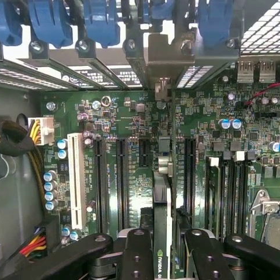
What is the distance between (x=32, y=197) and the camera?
8.34 inches

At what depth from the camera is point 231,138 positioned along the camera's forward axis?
0.20 m

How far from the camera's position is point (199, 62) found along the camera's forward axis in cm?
10.3

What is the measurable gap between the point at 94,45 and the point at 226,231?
0.642 feet

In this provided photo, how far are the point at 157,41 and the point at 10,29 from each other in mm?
57

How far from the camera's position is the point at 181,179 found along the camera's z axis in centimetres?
20.8

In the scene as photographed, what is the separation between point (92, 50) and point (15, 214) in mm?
156

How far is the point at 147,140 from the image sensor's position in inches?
8.14

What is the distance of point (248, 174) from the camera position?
8.02 inches

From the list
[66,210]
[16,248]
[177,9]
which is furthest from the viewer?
[66,210]

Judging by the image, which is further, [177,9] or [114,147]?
[114,147]

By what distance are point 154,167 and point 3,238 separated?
0.13m

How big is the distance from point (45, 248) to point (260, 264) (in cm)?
17.9

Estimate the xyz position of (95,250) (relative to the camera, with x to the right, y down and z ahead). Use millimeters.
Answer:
(-18, 44, 91)

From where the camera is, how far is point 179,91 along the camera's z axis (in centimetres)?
20.3

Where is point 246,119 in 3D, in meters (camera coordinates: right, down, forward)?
(0.095, -0.018, 0.199)

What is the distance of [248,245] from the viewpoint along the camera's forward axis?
9.1 centimetres

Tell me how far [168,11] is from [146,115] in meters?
0.12

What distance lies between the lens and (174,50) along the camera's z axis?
0.316ft

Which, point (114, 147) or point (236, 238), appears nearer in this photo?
point (236, 238)

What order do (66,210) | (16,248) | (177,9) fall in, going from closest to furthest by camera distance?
1. (177,9)
2. (16,248)
3. (66,210)

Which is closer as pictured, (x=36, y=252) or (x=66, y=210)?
(x=36, y=252)

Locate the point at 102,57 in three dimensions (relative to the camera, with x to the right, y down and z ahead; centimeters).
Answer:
(-1.7, -3.7, 10.4)
